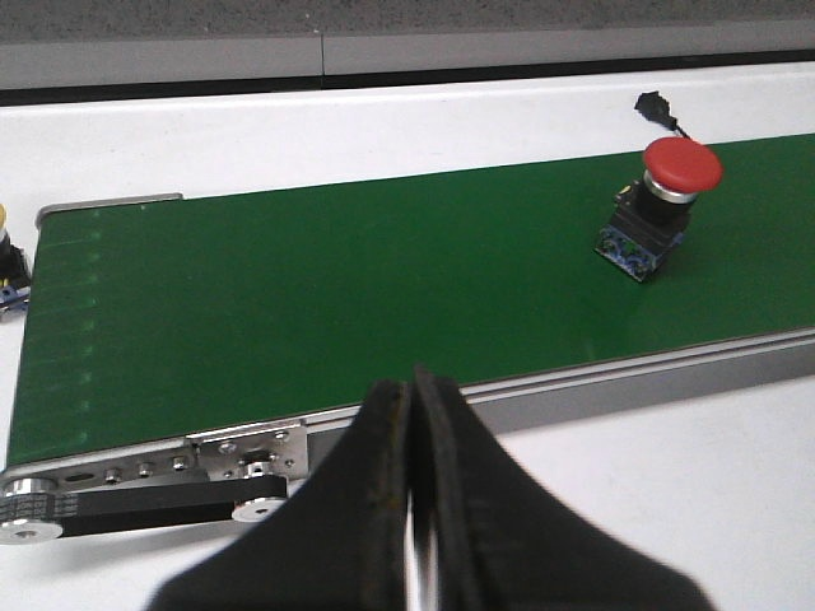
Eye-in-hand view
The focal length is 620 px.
Operator: Before I do anything, I need to know how wide the red button is. Tell me briefly.
Robot: Somewhere near 0.036 meters.
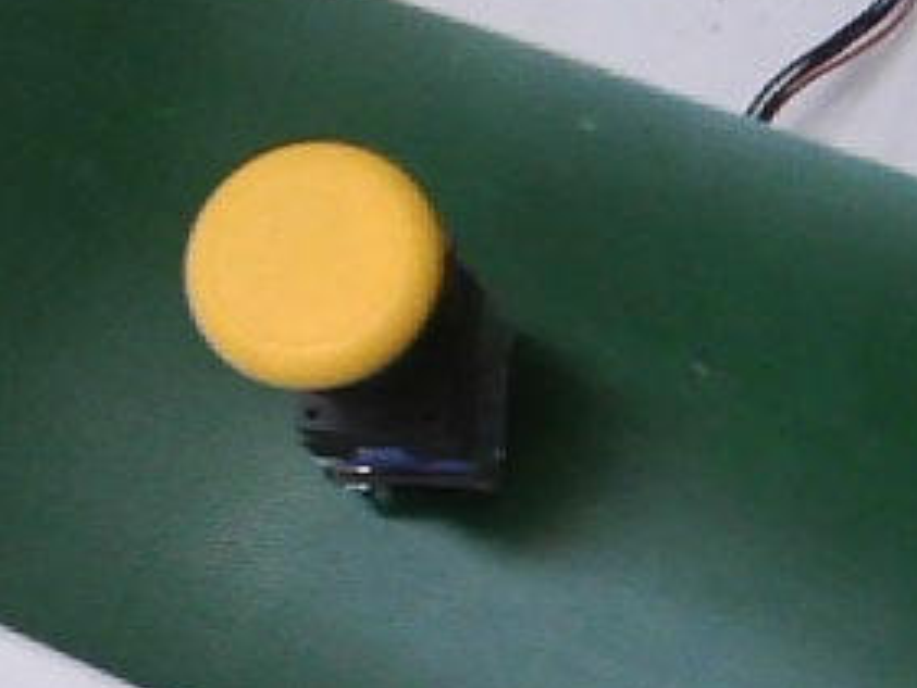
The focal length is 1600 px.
Operator: Before I do anything, I need to know how wide the yellow button is. Tell me briefly.
Robot: Somewhere near 0.034 meters.
